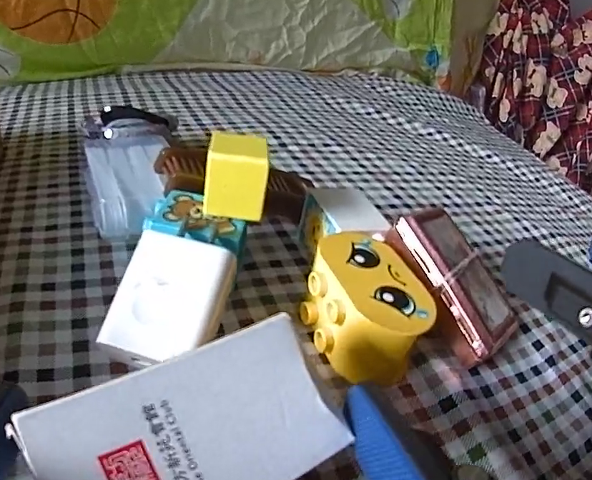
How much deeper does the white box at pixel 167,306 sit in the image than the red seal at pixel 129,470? 6.2 cm
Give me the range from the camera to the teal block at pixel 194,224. 17.6 cm
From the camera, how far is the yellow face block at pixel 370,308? 15.5 cm
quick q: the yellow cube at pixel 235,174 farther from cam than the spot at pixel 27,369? yes
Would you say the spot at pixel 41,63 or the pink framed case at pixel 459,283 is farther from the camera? the spot at pixel 41,63
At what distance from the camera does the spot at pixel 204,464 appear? 8.6 cm
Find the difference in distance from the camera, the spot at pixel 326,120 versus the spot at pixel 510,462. 29.2 cm
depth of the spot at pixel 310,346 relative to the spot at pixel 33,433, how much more 10.3 cm
